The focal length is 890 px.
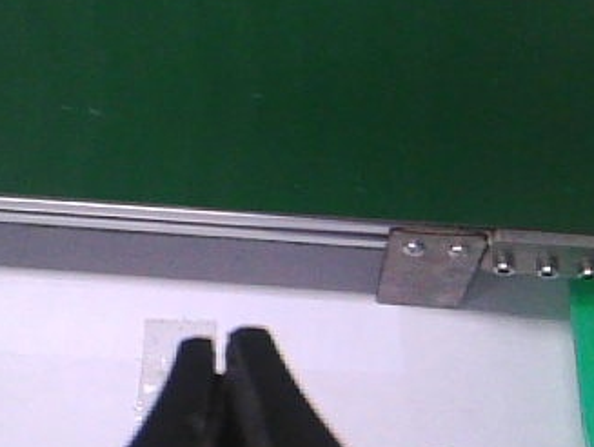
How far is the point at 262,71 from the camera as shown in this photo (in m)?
0.342

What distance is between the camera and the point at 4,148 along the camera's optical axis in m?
0.325

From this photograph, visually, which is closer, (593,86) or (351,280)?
(593,86)

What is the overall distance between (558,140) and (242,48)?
0.400 feet

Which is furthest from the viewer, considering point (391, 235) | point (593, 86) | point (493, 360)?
point (493, 360)

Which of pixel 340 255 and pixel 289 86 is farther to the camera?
pixel 340 255

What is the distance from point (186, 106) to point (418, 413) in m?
0.149

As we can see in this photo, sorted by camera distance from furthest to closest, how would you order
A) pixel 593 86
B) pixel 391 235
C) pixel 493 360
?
pixel 493 360 > pixel 593 86 > pixel 391 235

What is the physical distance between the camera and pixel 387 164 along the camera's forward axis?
32.6 centimetres

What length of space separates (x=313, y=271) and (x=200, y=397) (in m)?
0.288

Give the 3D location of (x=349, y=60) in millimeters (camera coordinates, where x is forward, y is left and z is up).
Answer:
(345, -20, 63)

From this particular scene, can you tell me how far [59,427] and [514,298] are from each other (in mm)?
191

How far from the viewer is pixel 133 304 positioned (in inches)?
14.77

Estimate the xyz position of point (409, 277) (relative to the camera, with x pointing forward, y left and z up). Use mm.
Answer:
(350, -43, -20)

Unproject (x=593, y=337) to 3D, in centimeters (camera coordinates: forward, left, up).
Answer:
(34.5, -10.7, -4.1)

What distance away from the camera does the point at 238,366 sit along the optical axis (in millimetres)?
103

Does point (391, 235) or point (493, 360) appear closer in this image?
point (391, 235)

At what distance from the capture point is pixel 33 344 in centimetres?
36.6

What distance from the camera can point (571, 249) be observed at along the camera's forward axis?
1.035 ft

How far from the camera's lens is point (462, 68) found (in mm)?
345

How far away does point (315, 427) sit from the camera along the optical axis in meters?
0.090

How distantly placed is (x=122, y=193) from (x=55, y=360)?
8.8 centimetres

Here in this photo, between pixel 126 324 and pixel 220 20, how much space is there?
0.131m
